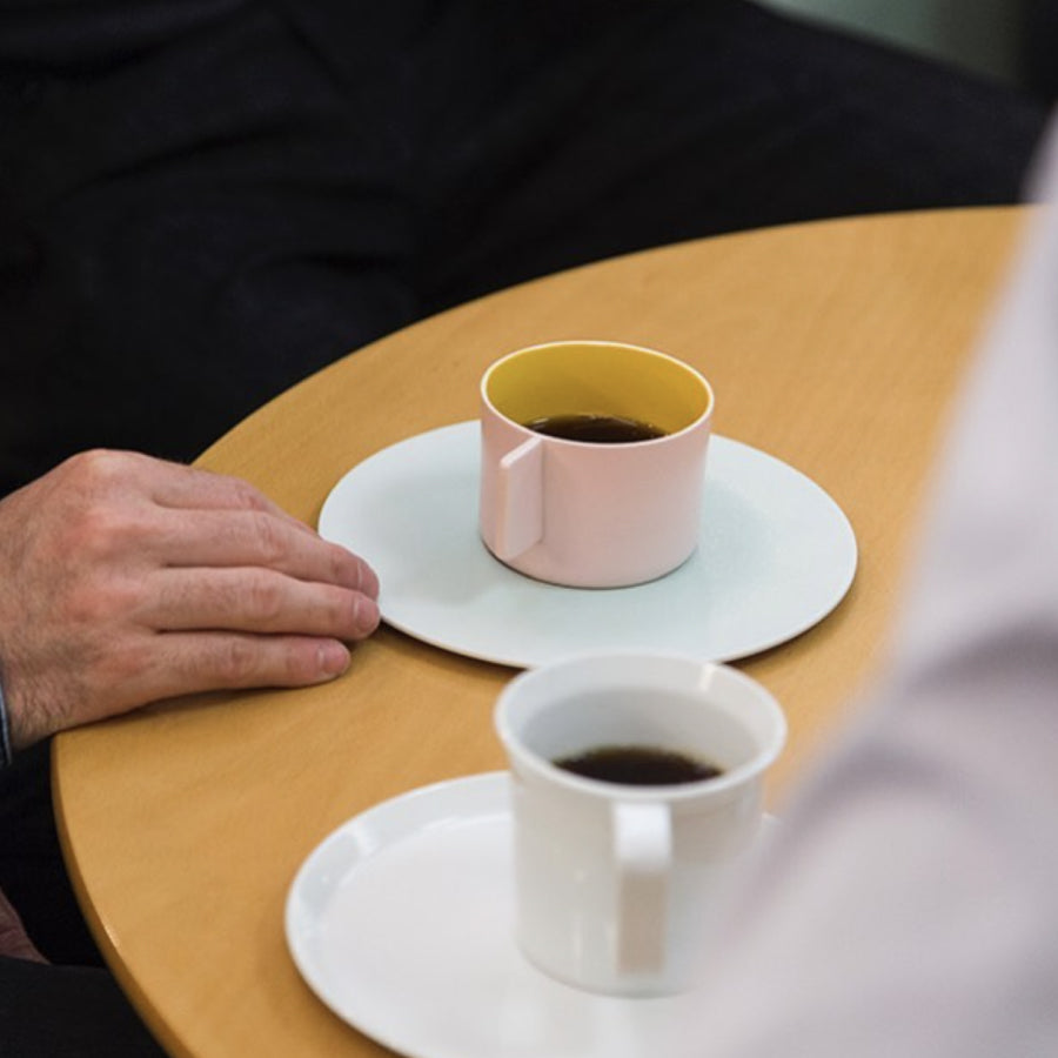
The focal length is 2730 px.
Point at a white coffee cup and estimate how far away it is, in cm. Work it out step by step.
Pixel: (627, 837)
Opposite edges: (603, 992), (657, 656)
Apparent span = √((657 − 603)² + (992 − 656)²) = 340 px
Real span ≈ 9.7 cm
Distance = focal length × real span ÷ apparent span = 2730 × 9.7 ÷ 340 = 77.9 cm
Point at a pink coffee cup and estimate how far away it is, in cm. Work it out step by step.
Pixel: (593, 477)
Opposite edges: (588, 586), (597, 341)
Apparent span = √((597 − 588)² + (586 − 341)²) = 245 px
Real span ≈ 8.6 cm
Distance = focal length × real span ÷ apparent span = 2730 × 8.6 ÷ 245 = 95.8 cm
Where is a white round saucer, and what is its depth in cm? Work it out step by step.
Pixel: (540, 623)
Opposite edges: (323, 534), (855, 571)
Apparent span = √((855 − 323)² + (571 − 534)²) = 533 px
Real span ≈ 19.0 cm
Distance = focal length × real span ÷ apparent span = 2730 × 19.0 ÷ 533 = 97.3 cm
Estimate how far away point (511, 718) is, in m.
0.78
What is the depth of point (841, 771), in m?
0.57
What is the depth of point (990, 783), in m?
0.56
